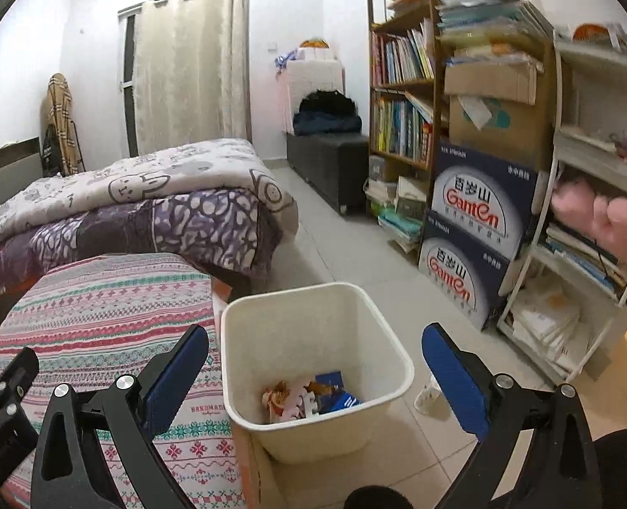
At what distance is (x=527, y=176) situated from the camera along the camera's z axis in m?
0.429

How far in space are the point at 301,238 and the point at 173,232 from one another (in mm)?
658

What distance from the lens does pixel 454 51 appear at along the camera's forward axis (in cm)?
54.5

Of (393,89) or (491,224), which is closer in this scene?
(491,224)

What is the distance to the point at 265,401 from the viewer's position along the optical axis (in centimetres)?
45.5

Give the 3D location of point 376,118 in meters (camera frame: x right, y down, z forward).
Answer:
(0.286, -0.623, 1.065)

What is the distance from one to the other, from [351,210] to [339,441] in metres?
1.183

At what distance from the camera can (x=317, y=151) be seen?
146.4 cm

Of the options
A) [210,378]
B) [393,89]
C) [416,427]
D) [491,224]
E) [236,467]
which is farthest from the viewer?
[393,89]

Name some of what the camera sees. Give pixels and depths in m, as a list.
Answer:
- wooden bookshelf [400,103]: 0.921 m

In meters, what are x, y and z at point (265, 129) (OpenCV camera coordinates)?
(-0.475, -1.227, 2.350)

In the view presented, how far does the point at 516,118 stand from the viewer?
1.365 ft

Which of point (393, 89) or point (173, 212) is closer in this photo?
point (173, 212)

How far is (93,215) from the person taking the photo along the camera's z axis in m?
0.549

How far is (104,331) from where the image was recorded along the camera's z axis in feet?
1.029

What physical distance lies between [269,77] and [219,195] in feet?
7.084

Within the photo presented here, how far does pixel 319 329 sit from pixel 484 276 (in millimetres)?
483

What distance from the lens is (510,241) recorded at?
1.686ft
